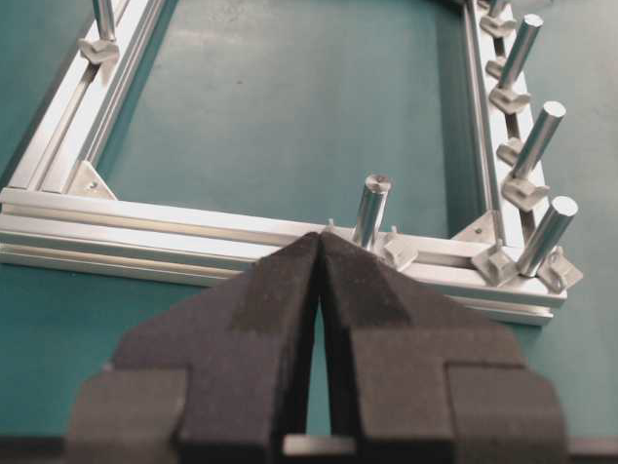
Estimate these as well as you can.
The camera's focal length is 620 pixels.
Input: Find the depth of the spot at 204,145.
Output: About 41.4 centimetres
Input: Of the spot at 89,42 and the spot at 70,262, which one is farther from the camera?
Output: The spot at 89,42
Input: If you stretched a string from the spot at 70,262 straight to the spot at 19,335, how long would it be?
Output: About 4.6 centimetres
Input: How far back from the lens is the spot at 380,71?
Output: About 48.1 centimetres
